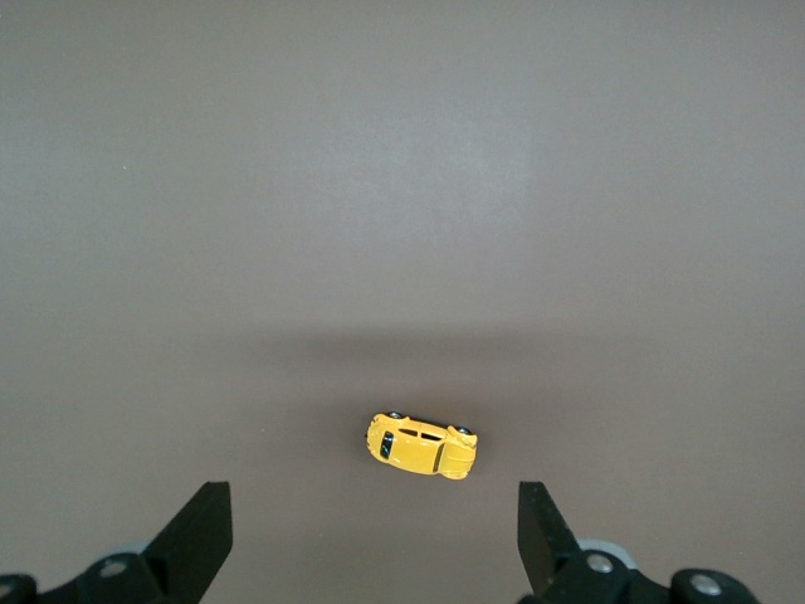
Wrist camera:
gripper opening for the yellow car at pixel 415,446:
5 centimetres.
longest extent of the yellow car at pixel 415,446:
10 centimetres.
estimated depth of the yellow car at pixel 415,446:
45 centimetres.
